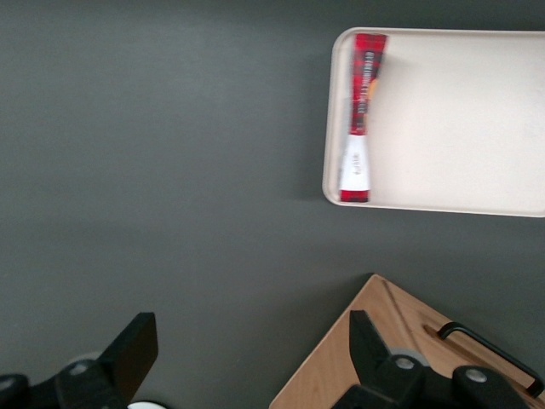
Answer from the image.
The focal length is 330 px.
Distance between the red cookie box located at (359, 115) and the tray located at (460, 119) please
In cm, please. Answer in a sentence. My estimate is 19.7 centimetres.
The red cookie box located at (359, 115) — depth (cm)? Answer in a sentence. I'd estimate 41.1 centimetres.
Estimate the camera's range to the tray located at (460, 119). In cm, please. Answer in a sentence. The depth is 49.8 centimetres.
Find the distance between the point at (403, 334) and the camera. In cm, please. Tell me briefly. 40.9 centimetres from the camera.
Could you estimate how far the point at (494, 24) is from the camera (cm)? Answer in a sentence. It's 46.3 centimetres away.
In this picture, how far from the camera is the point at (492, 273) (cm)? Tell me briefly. Roughly 55.8 centimetres.
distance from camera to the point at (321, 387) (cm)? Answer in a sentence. The camera is 51.7 centimetres from the point at (321, 387).
